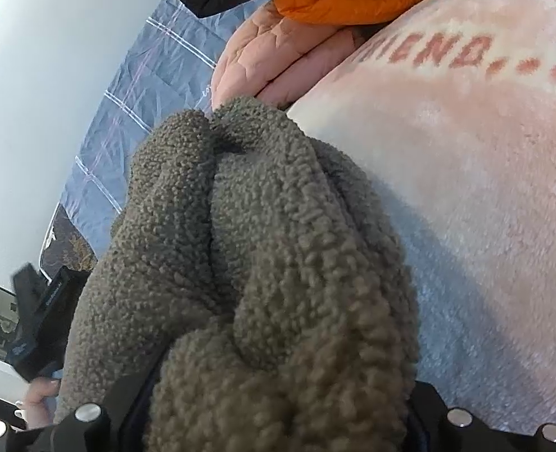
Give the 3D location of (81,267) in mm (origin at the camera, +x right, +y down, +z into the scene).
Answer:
(-865, 168, 1343)

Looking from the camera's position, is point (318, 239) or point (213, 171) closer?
point (318, 239)

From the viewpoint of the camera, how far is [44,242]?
1.381 m

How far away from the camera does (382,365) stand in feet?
0.240

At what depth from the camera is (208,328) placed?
102mm

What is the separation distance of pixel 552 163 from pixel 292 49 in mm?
310

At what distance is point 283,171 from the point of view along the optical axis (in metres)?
0.134

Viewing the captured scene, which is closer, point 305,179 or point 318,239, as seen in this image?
point 318,239

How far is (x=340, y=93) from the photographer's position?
268 mm

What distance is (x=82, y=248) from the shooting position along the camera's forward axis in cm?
130.7

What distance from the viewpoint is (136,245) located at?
125 mm

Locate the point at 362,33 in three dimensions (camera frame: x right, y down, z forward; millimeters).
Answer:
(91, -210, 324)

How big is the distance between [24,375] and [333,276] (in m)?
0.310

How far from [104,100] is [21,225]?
0.916 m

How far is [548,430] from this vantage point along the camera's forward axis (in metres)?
0.056

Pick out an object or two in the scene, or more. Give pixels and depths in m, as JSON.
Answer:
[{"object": "blanket", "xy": [555, 239], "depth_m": 0.087}]

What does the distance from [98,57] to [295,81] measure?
1.121 m

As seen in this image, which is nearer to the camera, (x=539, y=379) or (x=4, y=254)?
(x=539, y=379)
